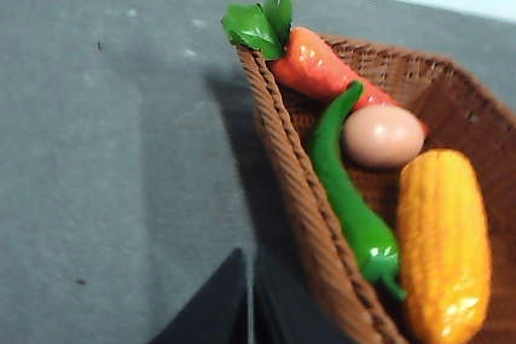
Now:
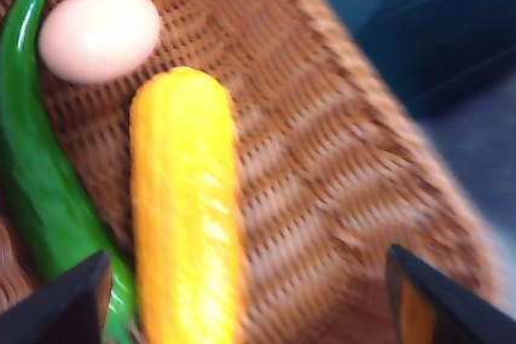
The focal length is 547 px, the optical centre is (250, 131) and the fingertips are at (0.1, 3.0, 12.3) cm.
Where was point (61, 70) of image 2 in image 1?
[353, 148]
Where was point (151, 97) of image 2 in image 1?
[424, 156]
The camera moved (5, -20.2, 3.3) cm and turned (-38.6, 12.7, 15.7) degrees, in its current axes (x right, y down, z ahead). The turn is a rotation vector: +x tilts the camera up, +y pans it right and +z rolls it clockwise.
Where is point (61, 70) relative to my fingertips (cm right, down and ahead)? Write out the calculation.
Same point in image 1: (353, 148)
Lens distortion: small
With the camera's turn undone = (353, 148) rotated by (38.6, -12.7, -15.7) degrees = (178, -291)
Disparity in y = -291 - 70 = -361 px
Pixels from centre = -291 - 131 = -422 px
Depth = (focal length * move down - pixels from centre * move ahead) / disparity = (547 * (-20.2) - (-422) * 3.3) / (-361) = (-11049.4 - (-1392.6)) / (-361) = -9656.8 / (-361) = 26.8 cm
Right of the camera = (x - centre x) * depth / focal length = (61 - 250) * 26.8 / 547 = -9.3 cm
Down from the camera = (y - centre y) * depth / focal length = (70 - 131) * 26.8 / 547 = -3.0 cm
From the fingertips = (right, down, depth) - fingertips = (-9.3, -3.0, 26.8) - (0.1, 3.0, 12.3) = (-9.4, -6.0, 14.5) cm
Between the fingers? no
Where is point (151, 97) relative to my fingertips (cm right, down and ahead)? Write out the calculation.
Same point in image 1: (424, 156)
Lens distortion: small
With the camera's turn undone = (424, 156) rotated by (38.6, -12.7, -15.7) degrees = (262, -299)
Disparity in y = -299 - 97 = -396 px
Pixels from centre = -299 - 131 = -430 px
Depth = (focal length * move down - pixels from centre * move ahead) / disparity = (547 * (-20.2) - (-430) * 3.3) / (-396) = (-11049.4 - (-1419)) / (-396) = -9630.4 / (-396) = 24.3 cm
Right of the camera = (x - centre x) * depth / focal length = (151 - 250) * 24.3 / 547 = -4.4 cm
Down from the camera = (y - centre y) * depth / focal length = (97 - 131) * 24.3 / 547 = -1.5 cm
From the fingertips = (right, down, depth) - fingertips = (-4.4, -1.5, 24.3) - (0.1, 3.0, 12.3) = (-4.5, -4.5, 12.0) cm
Between the fingers? no
